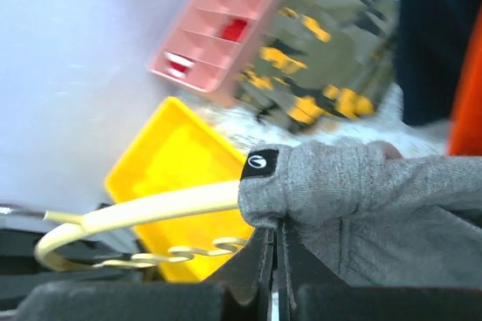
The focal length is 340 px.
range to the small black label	13 centimeters
